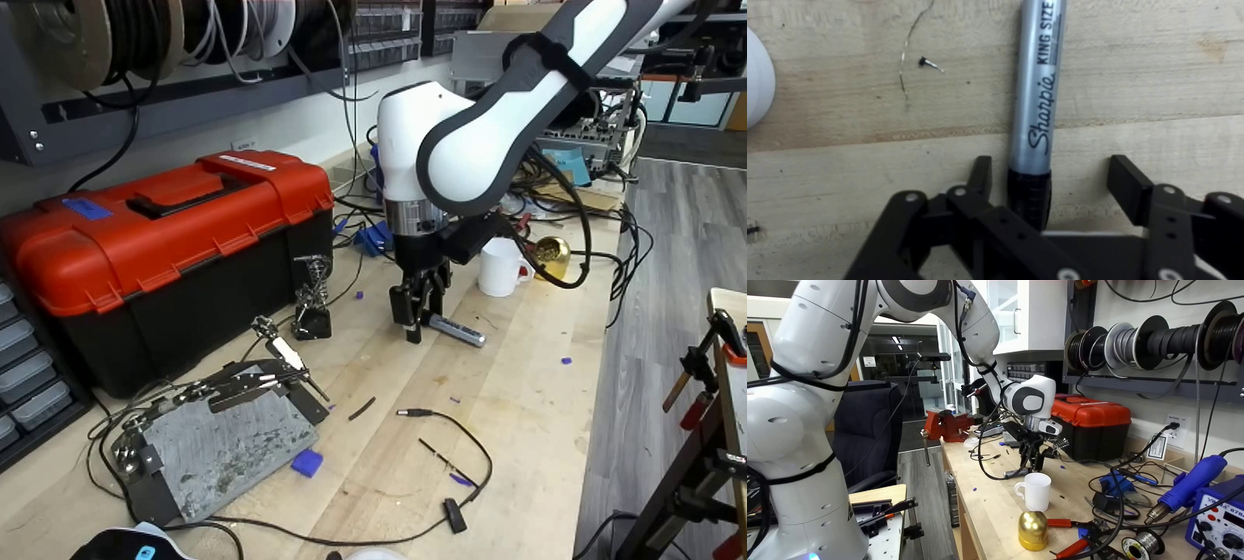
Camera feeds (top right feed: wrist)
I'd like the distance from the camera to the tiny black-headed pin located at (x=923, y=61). 148 mm
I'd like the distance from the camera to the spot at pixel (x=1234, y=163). 168 mm
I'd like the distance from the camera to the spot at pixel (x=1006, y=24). 147 mm
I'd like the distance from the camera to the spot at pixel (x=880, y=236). 92 mm
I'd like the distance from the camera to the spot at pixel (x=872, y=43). 146 mm
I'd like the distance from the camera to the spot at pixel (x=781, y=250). 167 mm
